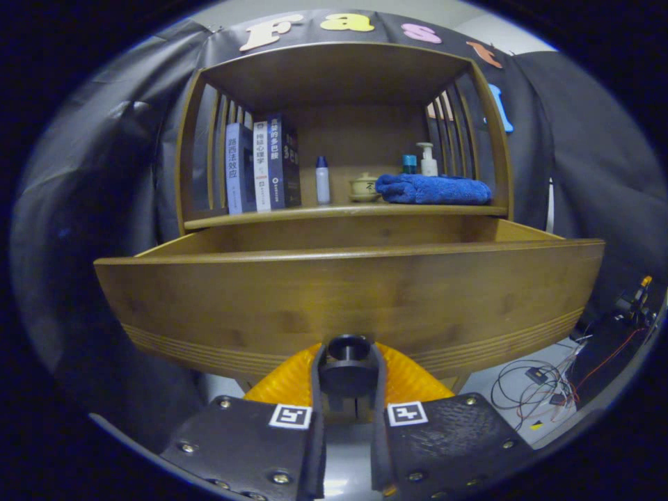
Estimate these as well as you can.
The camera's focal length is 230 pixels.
what is the distance from camera to the teal-capped container at (410, 163) minus the distance to the folded blue towel at (433, 188)
(Unit: mm)
=> About 216 millimeters.
What's the camera's distance to the wooden cabinet at (344, 125) in mm?
=> About 593 millimeters.
What's the depth to the drawer at (351, 292) in mm?
=> About 133 millimeters.
Camera distance of the bench at (344, 212) in mm?
=> About 307 millimeters.
Which sits further from the lens, the small lidded cup at (363, 188) or the point at (386, 325)?
=> The small lidded cup at (363, 188).
How far from the wooden cabinet at (344, 125) is the bench at (344, 212) in mm?
=> About 472 millimeters.
Report the point-to-point distance between the blue cap at (321, 163) and the small lidded cup at (363, 188). (Unit: mm)
=> About 132 millimeters.
